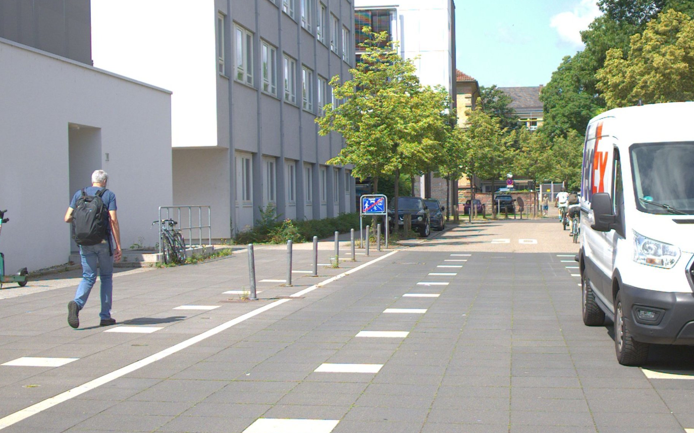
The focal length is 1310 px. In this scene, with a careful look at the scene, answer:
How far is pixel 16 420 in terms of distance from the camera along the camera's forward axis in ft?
28.6

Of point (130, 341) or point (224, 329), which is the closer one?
point (130, 341)

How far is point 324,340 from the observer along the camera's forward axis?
540 inches

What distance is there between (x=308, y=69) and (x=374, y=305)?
38.8 metres

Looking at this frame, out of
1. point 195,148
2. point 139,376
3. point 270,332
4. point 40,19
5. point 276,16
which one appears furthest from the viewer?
point 276,16

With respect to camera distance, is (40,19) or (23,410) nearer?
(23,410)

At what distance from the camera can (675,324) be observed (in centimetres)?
1085

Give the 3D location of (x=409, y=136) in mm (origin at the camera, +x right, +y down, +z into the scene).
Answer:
(2318, -2936, 48337)

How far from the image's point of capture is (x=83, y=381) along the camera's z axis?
34.5 ft

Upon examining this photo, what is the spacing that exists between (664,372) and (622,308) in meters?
1.58

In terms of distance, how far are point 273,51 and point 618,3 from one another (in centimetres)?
2408

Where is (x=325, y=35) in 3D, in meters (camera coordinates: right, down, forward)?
(-0.99, -8.35, 60.54)

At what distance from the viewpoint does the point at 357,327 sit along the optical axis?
1503 cm

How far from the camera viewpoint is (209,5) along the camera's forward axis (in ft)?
133

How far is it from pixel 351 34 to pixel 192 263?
141 feet

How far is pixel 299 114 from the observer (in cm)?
5348

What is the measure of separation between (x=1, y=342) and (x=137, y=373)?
286 cm

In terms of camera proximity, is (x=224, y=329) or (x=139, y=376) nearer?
(x=139, y=376)

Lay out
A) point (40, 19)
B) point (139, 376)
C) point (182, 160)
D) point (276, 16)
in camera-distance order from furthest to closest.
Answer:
point (276, 16), point (182, 160), point (40, 19), point (139, 376)

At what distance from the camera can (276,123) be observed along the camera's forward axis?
48.4 m

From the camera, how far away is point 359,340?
13727 millimetres

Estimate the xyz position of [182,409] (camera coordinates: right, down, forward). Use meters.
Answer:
(-1.15, 1.34, 9.15)

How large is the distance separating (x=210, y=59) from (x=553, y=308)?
24.8 metres
